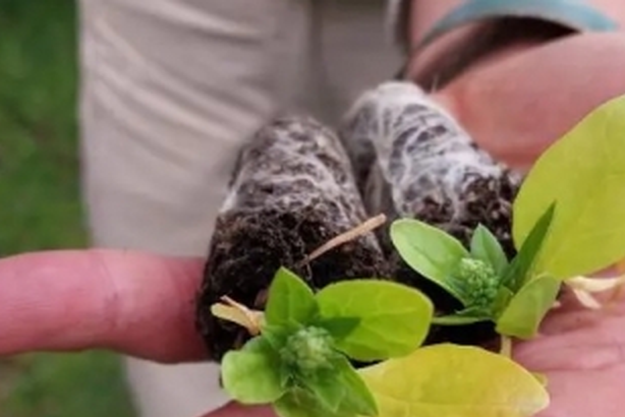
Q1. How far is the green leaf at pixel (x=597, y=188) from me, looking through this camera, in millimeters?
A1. I'd estimate 317 millimeters.

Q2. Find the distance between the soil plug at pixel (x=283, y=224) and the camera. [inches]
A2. 12.7 inches, roughly.

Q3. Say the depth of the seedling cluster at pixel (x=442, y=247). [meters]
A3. 0.315 meters.

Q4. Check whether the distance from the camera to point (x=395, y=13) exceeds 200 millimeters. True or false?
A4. True

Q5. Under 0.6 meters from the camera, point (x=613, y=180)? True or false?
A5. True

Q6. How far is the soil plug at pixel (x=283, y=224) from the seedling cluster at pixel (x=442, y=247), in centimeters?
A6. roughly 2.6 centimeters

